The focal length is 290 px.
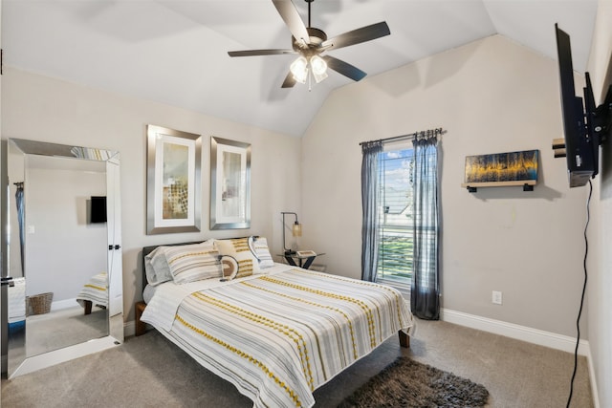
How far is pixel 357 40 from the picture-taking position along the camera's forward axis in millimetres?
2059

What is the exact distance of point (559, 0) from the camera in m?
1.71

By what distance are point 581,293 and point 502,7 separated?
2493 millimetres

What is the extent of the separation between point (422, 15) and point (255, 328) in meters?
3.01

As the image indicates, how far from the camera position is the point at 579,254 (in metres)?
2.57

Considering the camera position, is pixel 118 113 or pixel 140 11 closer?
pixel 140 11

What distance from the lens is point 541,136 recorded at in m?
2.74

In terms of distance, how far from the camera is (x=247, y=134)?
163 inches

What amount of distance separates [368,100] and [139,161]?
2903 mm

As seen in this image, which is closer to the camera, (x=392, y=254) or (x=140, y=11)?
(x=140, y=11)

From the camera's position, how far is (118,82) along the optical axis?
289 centimetres

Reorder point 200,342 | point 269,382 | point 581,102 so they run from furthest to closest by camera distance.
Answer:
point 200,342, point 269,382, point 581,102

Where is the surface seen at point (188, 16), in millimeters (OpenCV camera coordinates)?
(-1066, -1705, 2678)

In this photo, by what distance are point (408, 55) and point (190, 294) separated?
3445mm

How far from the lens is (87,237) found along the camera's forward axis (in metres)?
2.76

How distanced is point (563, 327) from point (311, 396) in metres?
2.51

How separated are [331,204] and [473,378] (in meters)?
2.70

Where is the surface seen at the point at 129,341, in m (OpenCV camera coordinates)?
(-1.72, 1.34, 2.87)

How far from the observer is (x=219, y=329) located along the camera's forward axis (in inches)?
77.7

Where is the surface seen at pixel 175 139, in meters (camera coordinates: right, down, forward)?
(-1.50, -0.75, 3.38)

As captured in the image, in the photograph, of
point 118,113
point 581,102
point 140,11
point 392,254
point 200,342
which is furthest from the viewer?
point 392,254

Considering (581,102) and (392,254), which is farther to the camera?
(392,254)

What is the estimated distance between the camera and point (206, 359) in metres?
2.01
